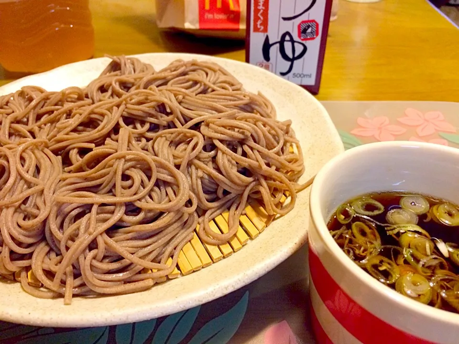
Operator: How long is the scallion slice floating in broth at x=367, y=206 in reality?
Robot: ~0.014 m.
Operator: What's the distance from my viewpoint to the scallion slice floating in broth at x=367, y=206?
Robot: ~0.227 m.
